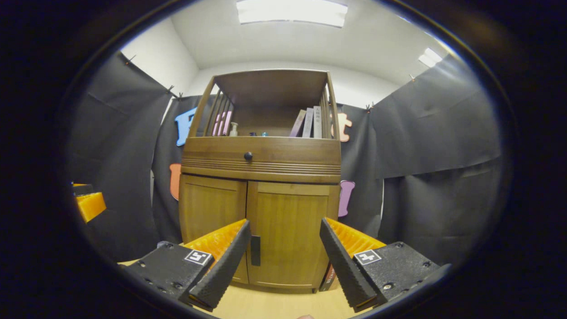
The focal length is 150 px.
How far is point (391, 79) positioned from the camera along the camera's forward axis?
2051mm

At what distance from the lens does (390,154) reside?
2.903ft

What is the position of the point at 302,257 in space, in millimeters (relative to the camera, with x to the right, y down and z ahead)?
(60, 343, 352)

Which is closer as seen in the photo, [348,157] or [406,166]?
[406,166]

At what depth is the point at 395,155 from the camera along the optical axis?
82.9 cm

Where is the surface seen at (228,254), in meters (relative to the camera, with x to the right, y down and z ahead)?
(-0.040, 0.076, 0.077)

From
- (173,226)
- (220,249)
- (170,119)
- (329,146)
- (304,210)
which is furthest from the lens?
(170,119)

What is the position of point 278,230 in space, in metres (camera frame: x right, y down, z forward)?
(-0.015, 0.232, 0.376)

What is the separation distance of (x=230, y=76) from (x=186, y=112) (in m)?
0.544

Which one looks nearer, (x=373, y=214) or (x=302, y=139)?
(x=302, y=139)

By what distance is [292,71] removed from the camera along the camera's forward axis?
61.8 cm

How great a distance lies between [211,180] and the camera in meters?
0.410

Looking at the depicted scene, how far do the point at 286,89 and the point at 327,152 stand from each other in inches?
22.15

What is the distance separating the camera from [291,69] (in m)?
0.613

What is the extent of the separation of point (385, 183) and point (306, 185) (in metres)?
0.949

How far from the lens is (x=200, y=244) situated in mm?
81

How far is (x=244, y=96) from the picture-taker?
0.827m

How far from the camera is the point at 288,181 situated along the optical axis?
40.4 cm

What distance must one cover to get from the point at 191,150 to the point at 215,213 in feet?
0.847

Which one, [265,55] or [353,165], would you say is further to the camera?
[265,55]

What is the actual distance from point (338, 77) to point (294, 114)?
1.903m

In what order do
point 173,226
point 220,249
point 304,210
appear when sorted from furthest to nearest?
point 173,226 > point 304,210 > point 220,249

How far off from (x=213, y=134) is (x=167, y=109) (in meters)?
0.732
